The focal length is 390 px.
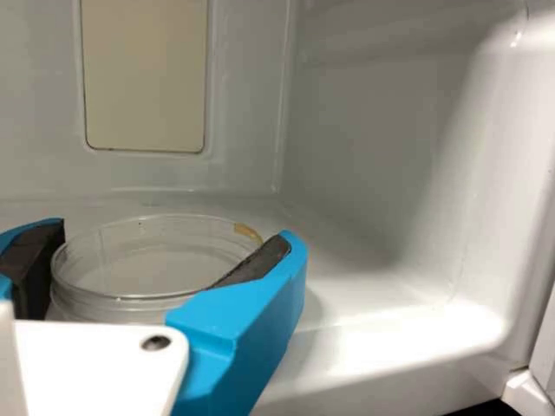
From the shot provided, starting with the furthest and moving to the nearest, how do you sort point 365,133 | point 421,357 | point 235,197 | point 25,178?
point 235,197, point 25,178, point 365,133, point 421,357

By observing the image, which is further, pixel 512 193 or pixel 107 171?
pixel 107 171

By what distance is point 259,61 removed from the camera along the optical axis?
0.37m

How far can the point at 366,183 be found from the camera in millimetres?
272

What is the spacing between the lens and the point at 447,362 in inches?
6.47

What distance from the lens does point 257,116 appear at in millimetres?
385

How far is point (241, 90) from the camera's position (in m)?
0.37

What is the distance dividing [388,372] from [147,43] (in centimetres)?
30.6

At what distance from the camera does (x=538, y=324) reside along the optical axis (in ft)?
0.55

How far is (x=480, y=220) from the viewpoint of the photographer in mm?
180

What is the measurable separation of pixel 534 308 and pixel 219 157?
29.1 cm

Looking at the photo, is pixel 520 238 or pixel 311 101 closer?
pixel 520 238

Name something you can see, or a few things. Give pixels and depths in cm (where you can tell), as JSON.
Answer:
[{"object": "back wall", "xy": [51, 104], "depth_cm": 31.4}, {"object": "side wall", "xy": [372, 157], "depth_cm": 26.3}, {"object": "petri dish", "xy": [140, 295]}]

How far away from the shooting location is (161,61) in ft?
1.11

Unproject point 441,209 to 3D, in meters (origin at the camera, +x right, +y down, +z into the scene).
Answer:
(0.085, 0.001, 0.204)

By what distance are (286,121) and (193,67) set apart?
10.1 centimetres

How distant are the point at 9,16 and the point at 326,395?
33.3 centimetres

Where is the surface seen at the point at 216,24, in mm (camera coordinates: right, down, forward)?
(-53, -160, 344)
